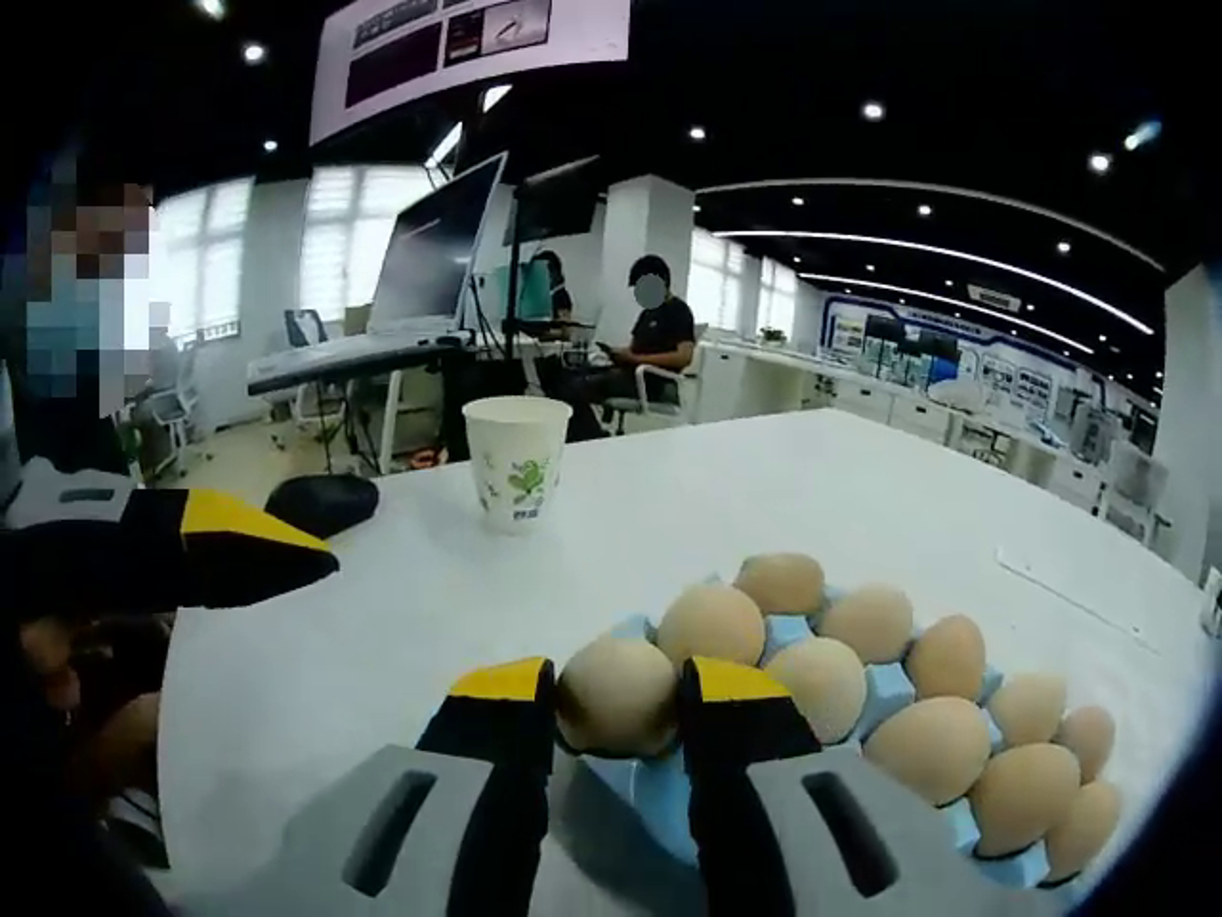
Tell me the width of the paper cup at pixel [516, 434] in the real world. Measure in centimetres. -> ~5.7 cm
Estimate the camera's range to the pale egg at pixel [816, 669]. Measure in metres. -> ~0.103 m
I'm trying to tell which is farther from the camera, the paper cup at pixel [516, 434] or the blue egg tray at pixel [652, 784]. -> the paper cup
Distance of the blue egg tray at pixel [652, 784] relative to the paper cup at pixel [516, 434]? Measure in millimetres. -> ~194 mm
